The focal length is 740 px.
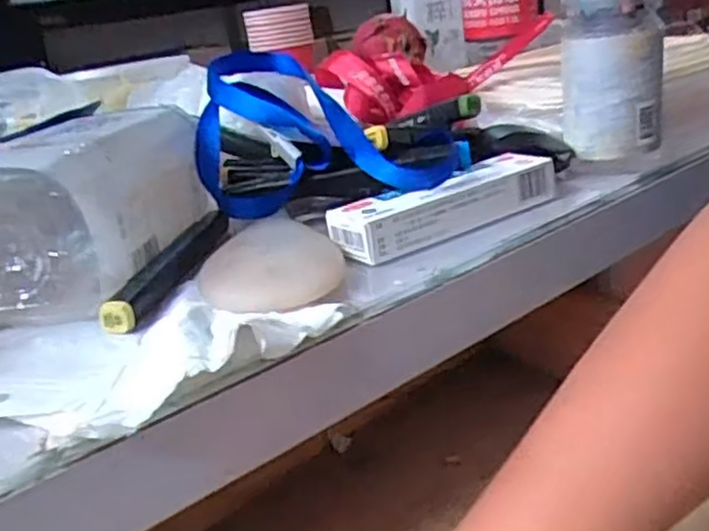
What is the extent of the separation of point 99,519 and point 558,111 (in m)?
0.37

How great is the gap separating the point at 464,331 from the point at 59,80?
1.356ft

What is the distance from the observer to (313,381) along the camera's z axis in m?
0.30

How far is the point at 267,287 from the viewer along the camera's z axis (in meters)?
0.30

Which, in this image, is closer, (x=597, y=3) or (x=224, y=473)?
(x=224, y=473)

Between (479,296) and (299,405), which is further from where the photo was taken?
(479,296)

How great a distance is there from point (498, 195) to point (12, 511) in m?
0.26

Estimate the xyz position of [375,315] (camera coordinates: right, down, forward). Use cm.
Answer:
(0.9, 2.1, 31.2)

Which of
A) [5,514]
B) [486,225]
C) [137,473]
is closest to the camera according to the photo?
[5,514]

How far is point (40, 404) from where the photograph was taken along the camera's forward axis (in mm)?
245

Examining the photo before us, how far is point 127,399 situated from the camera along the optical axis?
0.24 meters

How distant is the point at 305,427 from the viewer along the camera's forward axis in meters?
0.30

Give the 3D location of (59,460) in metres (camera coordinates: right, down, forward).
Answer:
(-0.093, 0.062, 0.232)

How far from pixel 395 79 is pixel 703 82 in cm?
21.8

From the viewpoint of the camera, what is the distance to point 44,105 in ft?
1.93

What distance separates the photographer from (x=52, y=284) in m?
0.31

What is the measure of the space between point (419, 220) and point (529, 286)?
69 millimetres

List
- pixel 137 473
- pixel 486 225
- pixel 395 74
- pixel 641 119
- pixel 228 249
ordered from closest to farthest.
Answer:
pixel 137 473
pixel 228 249
pixel 486 225
pixel 641 119
pixel 395 74

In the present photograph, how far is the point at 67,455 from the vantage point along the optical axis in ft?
0.77

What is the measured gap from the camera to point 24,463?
22.9cm

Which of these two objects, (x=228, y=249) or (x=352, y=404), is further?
(x=228, y=249)

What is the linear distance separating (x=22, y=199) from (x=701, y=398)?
26.6cm

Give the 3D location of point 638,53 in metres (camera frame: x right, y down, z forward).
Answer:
(0.157, -0.118, 0.412)
